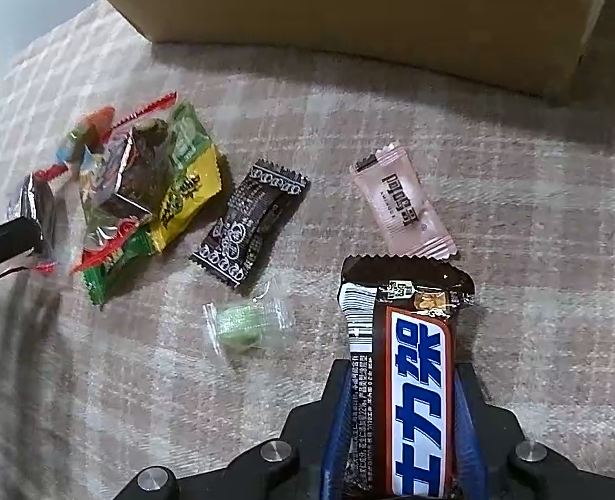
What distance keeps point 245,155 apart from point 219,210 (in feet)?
0.09

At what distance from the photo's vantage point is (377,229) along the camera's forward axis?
14.4cm

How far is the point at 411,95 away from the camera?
15.3 cm

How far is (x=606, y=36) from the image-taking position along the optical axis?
12.6 cm

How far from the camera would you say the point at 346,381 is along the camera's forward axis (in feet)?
0.34

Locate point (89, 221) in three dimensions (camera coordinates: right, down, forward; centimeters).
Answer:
(-10.0, -1.4, 16.8)

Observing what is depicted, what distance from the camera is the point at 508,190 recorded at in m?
0.13

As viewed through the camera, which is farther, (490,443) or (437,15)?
(437,15)

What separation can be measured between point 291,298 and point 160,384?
0.07 meters

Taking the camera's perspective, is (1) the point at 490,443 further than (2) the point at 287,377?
No

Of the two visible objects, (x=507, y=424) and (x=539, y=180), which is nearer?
(x=507, y=424)

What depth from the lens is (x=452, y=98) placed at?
146 mm

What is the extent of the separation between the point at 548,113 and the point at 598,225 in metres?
0.05

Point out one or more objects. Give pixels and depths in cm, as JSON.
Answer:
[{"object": "green candy", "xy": [250, 325], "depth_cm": 14.7}, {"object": "cardboard box", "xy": [369, 17], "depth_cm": 13.2}, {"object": "pink candy", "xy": [402, 203], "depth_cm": 13.8}, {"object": "brown chocolate bar", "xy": [420, 329], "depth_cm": 10.4}, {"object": "black candy", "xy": [253, 223], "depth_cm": 15.2}]

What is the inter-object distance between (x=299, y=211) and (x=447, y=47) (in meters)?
0.08

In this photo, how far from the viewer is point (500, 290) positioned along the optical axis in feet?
0.40

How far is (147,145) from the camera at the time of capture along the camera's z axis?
0.18 meters

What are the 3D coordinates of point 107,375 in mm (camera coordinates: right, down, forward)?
(-101, 58, 176)
